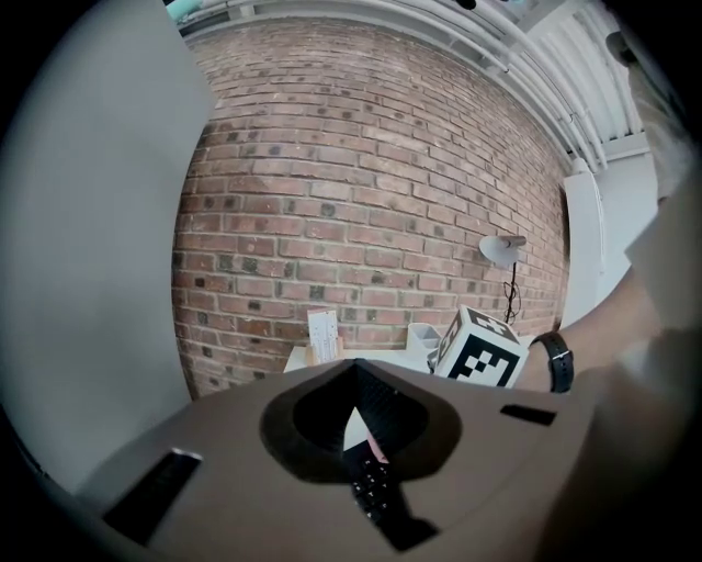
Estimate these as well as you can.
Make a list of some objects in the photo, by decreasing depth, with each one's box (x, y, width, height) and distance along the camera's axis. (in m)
white plastic container: [406, 323, 35, 41]; 0.457 m
white paper card: [308, 310, 30, 53]; 0.401 m

